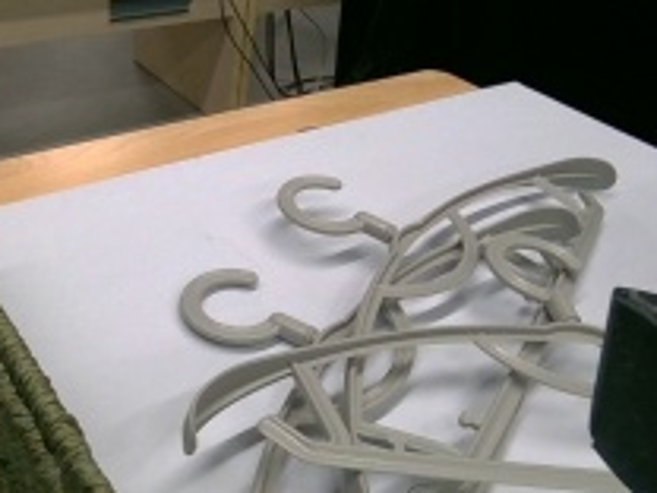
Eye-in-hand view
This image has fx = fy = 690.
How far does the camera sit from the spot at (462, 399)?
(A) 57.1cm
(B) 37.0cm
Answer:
B
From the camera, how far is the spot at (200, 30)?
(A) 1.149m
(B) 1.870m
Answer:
B
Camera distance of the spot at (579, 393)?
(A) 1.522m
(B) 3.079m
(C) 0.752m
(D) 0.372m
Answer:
D
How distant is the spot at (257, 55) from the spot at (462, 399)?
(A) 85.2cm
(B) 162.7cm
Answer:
B
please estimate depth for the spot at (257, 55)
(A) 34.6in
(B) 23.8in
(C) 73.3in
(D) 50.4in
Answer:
C
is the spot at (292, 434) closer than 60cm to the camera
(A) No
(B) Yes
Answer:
B
